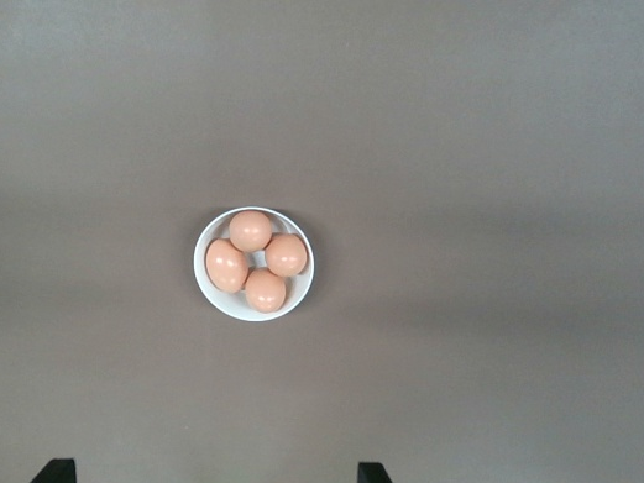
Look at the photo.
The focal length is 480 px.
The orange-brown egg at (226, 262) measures 5 cm across.
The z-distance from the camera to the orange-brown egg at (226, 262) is 48 cm.
